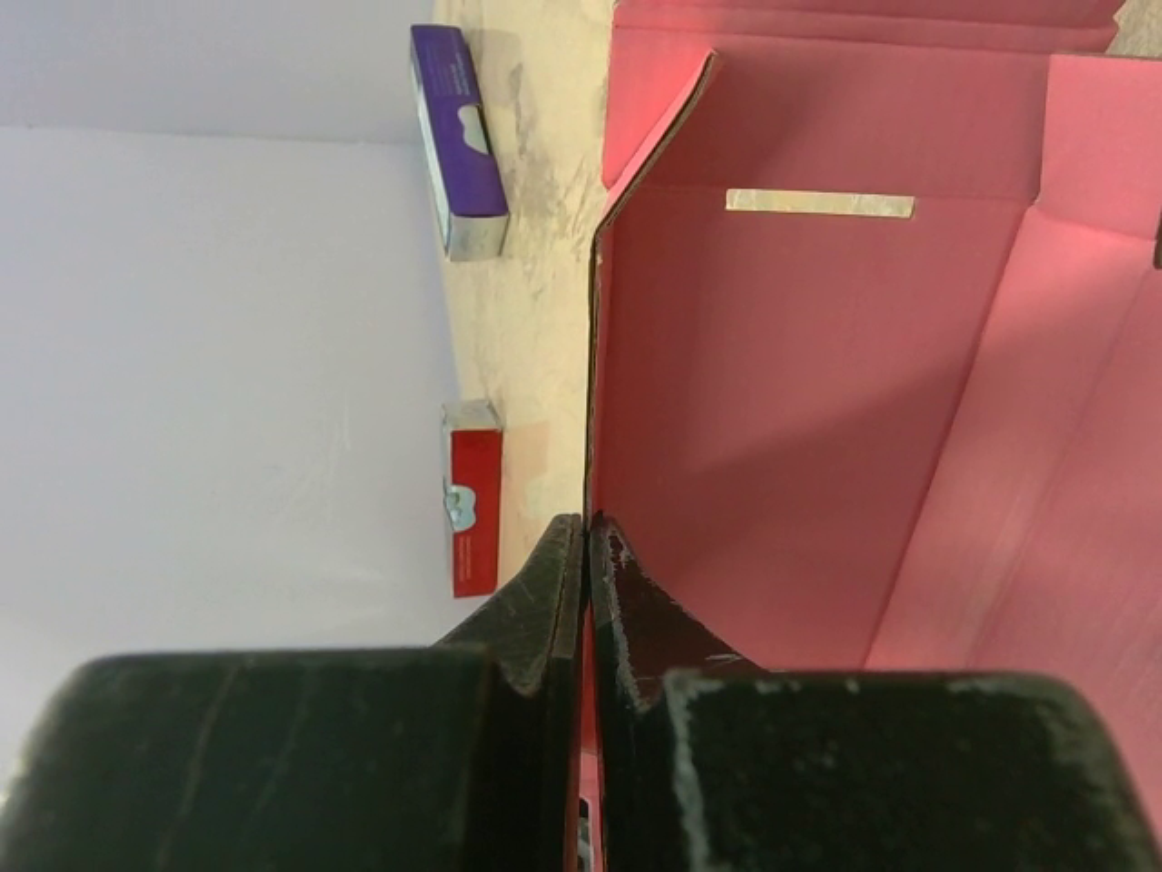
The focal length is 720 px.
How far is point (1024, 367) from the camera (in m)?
0.135
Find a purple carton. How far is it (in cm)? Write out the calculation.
Pixel: (469, 200)
Opposite edges: (426, 147), (486, 135)
Size in pixels = √((486 − 426)² + (147 − 135)²) = 61 px
Actual size ≈ 4.4 cm
Depth = focal length × actual size / size in pixels = 720 × 4.4 / 61 = 51.9 cm
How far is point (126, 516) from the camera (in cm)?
64.9
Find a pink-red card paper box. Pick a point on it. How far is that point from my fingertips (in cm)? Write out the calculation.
Where the fingertips would meet: pixel (588, 533), depth ≈ 14.9 cm
Pink-red card paper box: pixel (474, 436), depth ≈ 57.3 cm
Ahead = object depth − fingertip depth = 57.3 − 14.9 = 42.4 cm
Right of the fingertips ≈ -9.5 cm
Down from the fingertips ≈ -2.6 cm
Total distance = √(ahead² + right² + down²) = √(42.4² + (-9.5)² + (-2.6)²) = 43.5 cm
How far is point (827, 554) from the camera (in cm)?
16.9
